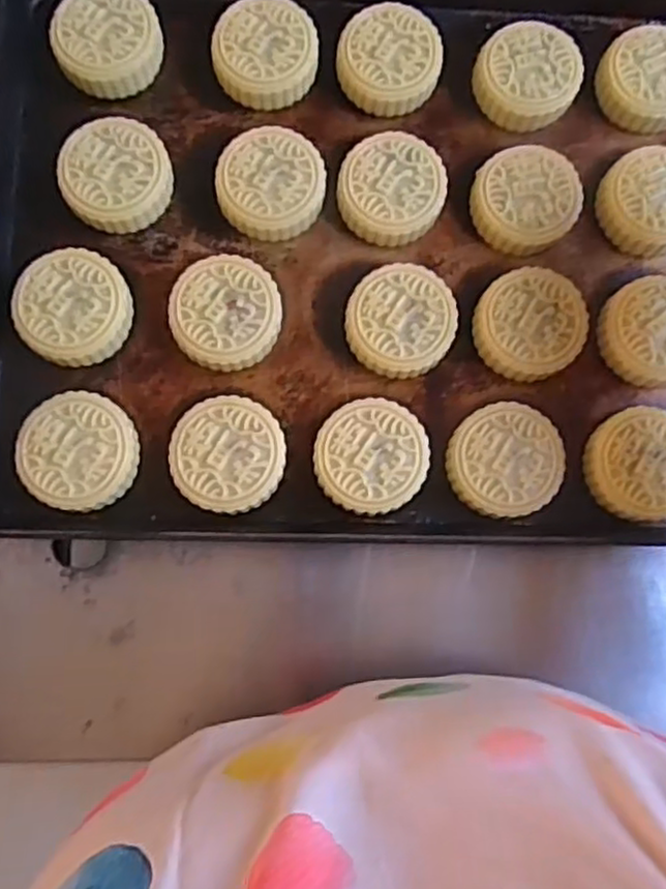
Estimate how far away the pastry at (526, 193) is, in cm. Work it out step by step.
Edge pixels: (469, 200), (583, 200)
True size ≈ 7.8 cm
Apparent size = 583 − 469 = 114 px
Focal length ≈ 740 px
Depth = focal length × true size ÷ apparent size = 740 × 7.8 ÷ 114 = 50.6 cm
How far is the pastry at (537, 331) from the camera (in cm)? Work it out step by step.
Edge pixels: (471, 324), (589, 324)
True size ≈ 7.8 cm
Apparent size = 589 − 471 = 118 px
Depth = focal length × true size ÷ apparent size = 740 × 7.8 ÷ 118 = 48.9 cm
